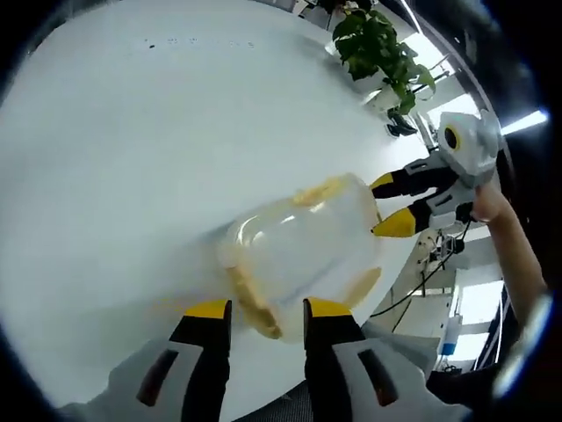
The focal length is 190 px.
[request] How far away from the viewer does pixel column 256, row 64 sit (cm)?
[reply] I'd say 26.6 centimeters.
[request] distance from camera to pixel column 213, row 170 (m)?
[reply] Its depth is about 0.190 meters.
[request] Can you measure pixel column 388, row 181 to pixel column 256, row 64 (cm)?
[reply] It's about 30.4 centimeters.
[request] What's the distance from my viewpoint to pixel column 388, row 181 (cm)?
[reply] About 20.5 centimeters from the camera.
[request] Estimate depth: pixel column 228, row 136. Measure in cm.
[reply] Somewhere near 20.8 centimeters.
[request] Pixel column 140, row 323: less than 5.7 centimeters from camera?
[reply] no
